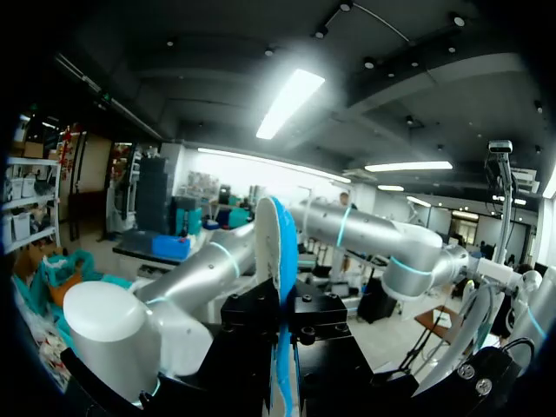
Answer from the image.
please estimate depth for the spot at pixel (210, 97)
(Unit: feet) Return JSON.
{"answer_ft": 9.4}
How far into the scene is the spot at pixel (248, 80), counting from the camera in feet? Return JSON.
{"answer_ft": 6.7}
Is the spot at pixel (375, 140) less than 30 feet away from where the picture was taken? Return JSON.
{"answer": true}
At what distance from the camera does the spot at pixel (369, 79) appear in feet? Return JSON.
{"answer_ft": 5.5}
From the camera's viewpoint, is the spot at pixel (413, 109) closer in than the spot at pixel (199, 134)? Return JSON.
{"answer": true}
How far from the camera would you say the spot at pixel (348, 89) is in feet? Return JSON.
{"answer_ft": 6.7}
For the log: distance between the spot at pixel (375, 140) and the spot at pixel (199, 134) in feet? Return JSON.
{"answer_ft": 14.4}
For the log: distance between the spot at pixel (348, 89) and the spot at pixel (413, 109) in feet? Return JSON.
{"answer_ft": 3.6}
